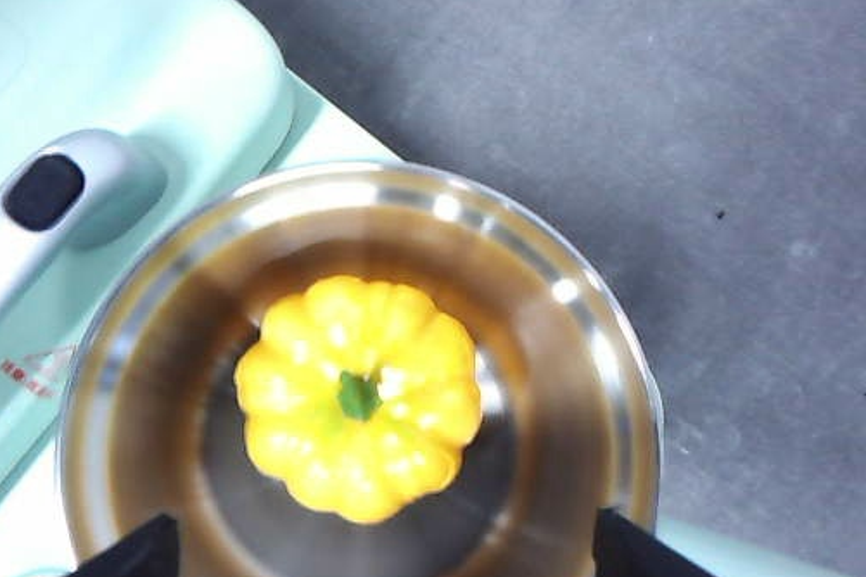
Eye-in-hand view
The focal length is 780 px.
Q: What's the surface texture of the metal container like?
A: smooth and shiny
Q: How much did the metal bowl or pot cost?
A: Can't tell the price from a photo.
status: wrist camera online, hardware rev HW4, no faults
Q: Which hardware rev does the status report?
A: HW4
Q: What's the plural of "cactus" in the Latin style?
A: cacti
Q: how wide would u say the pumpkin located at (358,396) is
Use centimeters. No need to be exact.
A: 7 centimetres
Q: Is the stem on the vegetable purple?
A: No, it's green.
